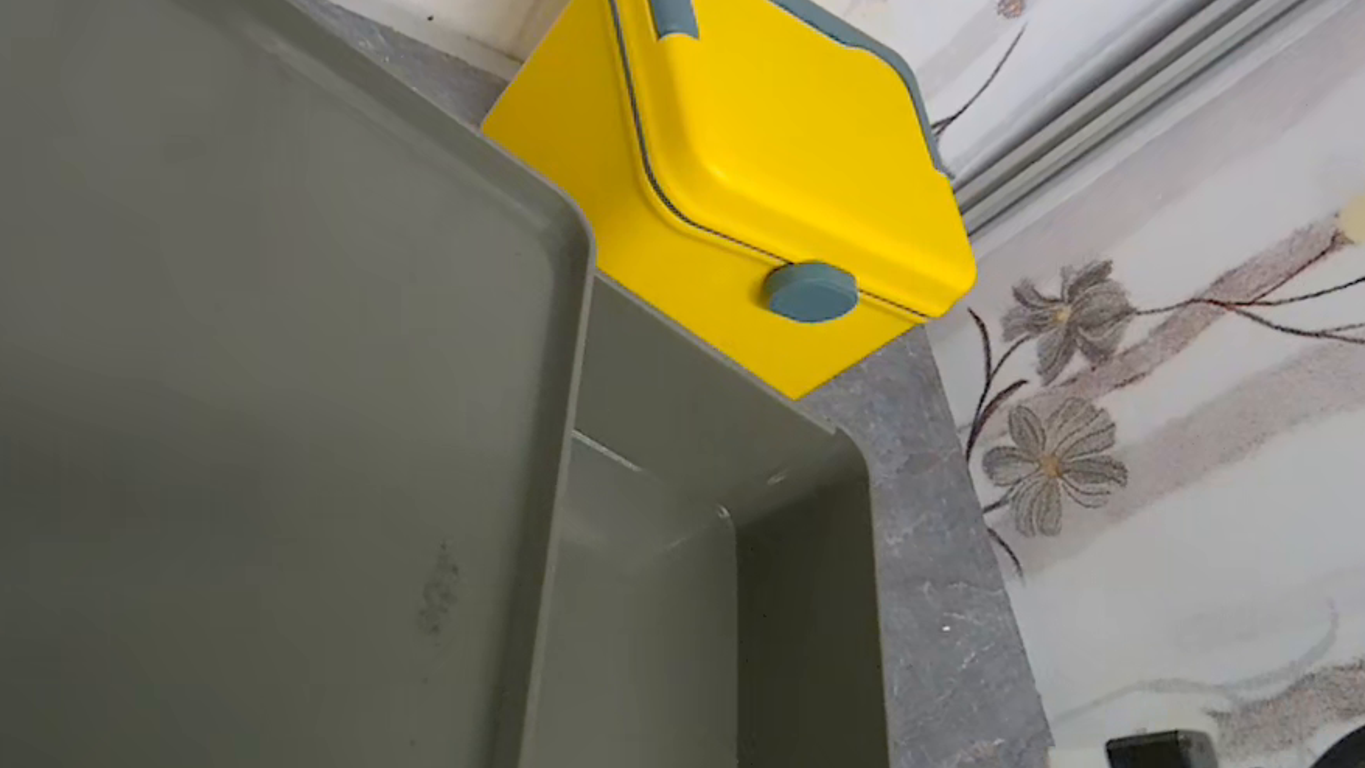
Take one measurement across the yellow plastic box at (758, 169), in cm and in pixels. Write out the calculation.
Physical size ≈ 24.3 cm
Opposite edges: (552, 28), (953, 304)
Apparent size = √((953 - 552)² + (304 - 28)²) = 487 px
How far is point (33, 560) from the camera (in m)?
0.156
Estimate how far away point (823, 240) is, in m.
0.484
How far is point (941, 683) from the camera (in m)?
0.666
